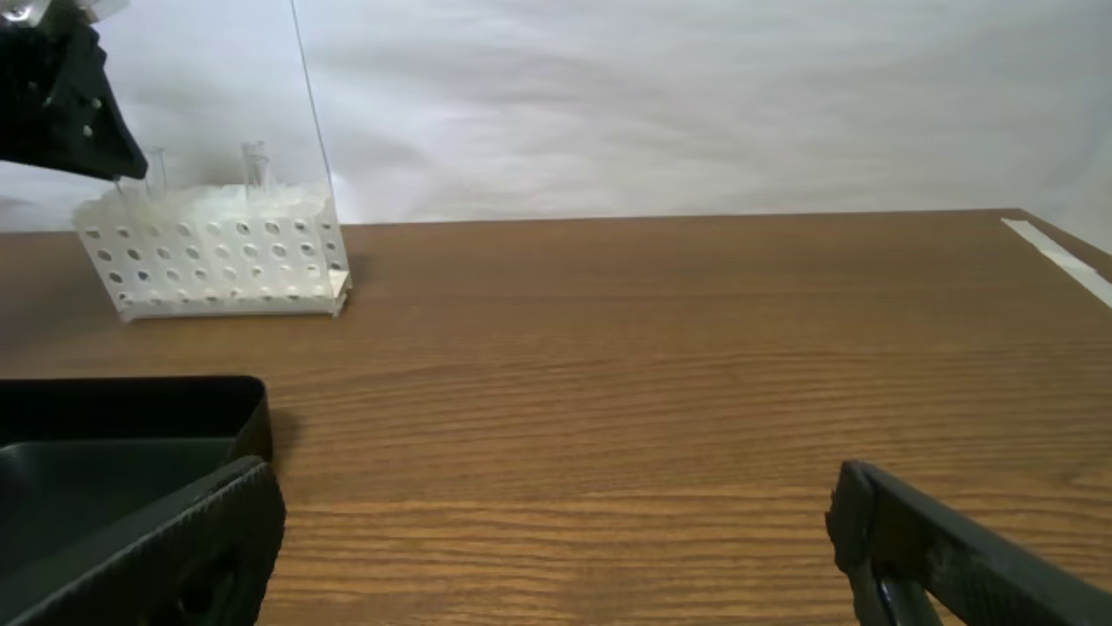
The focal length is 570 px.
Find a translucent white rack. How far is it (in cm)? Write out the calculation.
Location: (202, 251)
Opposite edges: (81, 235), (338, 229)
Span in the image = √((338 − 81)² + (235 − 229)²) = 257 px
Physical span ≈ 19.0 cm
Depth = focal length × physical span ÷ span in the image = 570 × 19.0 ÷ 257 = 42.1 cm
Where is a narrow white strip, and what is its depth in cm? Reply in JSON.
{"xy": [1055, 253], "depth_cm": 55.2}
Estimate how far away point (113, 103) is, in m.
0.356
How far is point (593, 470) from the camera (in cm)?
32.6
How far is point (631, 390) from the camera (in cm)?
38.6
